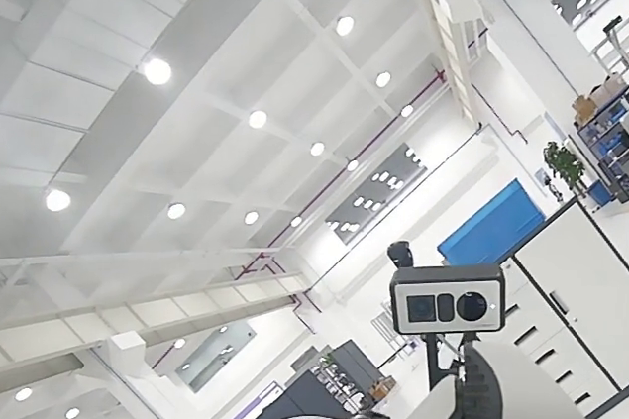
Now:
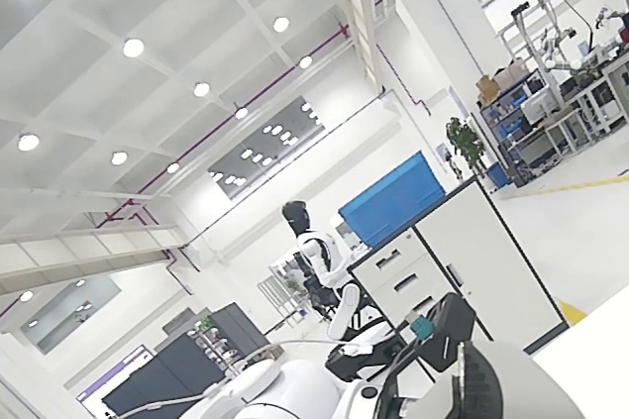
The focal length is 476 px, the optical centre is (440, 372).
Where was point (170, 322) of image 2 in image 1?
[297, 360]
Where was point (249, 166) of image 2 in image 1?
[361, 213]
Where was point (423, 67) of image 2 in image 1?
[517, 98]
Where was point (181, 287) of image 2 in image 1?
[306, 328]
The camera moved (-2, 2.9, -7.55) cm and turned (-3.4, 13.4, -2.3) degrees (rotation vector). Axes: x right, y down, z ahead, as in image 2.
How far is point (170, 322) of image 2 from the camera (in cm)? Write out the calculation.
In image 1: (297, 360)
Lens distortion: too large to triangulate
Depth by eye ≈ 623.9 cm
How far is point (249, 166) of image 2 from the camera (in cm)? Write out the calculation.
In image 1: (361, 213)
Lens distortion: small
With the camera's turn undone = (361, 213) rotated by (3.4, -13.4, 2.3) degrees = (244, 163)
Shift in x = 244 − 249 = -5 px, too small to triangulate
Depth by eye ≈ 634.0 cm
